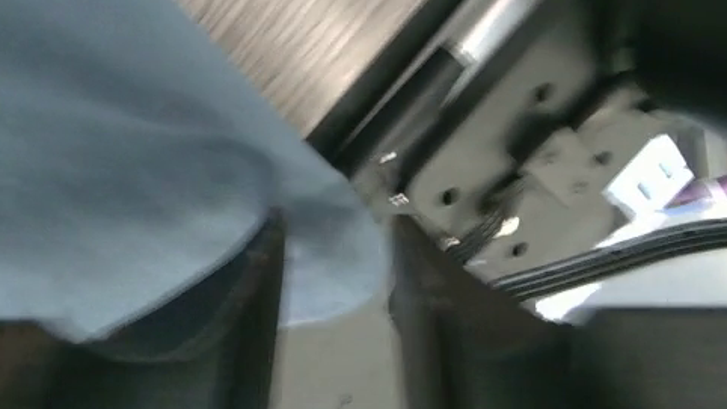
From fingertips to the blue fabric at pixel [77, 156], what's the distance? Measure in centimeters. No need to be exact. The blue fabric lies roughly 6 centimetres from the fingertips.
